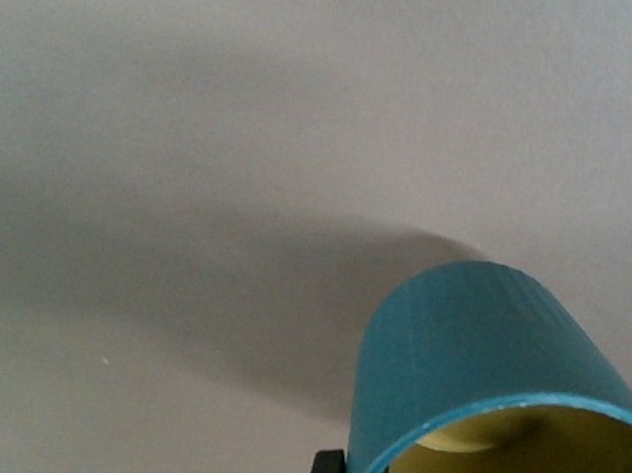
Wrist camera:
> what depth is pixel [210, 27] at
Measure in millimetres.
I'd say 235 millimetres.
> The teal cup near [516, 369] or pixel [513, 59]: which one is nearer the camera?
The nearer one is the teal cup near [516, 369].
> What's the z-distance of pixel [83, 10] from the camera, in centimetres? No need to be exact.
I'd estimate 25 centimetres.
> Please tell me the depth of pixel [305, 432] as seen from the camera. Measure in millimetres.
Maybe 276 millimetres.
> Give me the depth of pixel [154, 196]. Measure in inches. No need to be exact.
About 10 inches from the camera.
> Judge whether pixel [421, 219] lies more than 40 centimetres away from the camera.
No
